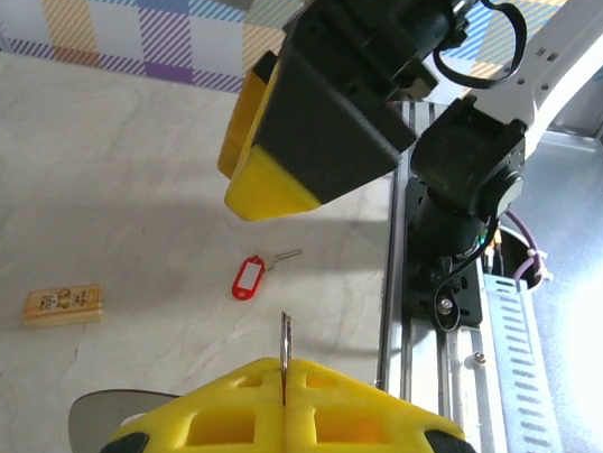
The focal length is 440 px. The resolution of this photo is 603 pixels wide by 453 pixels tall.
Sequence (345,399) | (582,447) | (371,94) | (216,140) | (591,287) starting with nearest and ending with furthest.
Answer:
(345,399) < (371,94) < (582,447) < (591,287) < (216,140)

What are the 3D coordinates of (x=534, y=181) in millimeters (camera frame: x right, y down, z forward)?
(296, -58, 571)

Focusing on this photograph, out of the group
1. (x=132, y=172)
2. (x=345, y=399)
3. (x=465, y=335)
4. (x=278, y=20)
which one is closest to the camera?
(x=345, y=399)

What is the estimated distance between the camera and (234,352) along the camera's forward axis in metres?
0.356

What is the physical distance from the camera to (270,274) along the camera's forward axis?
0.419 metres

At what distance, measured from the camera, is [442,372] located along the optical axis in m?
0.365

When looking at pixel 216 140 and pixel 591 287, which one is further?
pixel 216 140

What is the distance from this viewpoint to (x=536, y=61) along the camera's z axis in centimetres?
36.2

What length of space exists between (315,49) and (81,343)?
30.7 cm

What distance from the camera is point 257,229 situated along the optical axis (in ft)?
1.509

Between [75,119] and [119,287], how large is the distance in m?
0.303

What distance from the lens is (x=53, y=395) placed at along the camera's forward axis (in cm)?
31.4

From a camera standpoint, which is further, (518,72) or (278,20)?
(278,20)

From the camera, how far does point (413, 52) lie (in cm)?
17.1

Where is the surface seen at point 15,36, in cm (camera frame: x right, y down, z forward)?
(-51.5, -34.2, 75.5)

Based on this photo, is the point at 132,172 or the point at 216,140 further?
the point at 216,140

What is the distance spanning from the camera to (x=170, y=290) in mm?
392

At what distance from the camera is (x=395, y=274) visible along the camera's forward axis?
43.5 cm

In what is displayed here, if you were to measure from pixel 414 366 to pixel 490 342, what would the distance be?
3.06 inches

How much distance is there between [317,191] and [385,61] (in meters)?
0.056

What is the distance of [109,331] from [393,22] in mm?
317

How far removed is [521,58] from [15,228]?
489mm

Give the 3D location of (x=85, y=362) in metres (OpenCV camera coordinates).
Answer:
(-0.168, 0.106, 0.335)
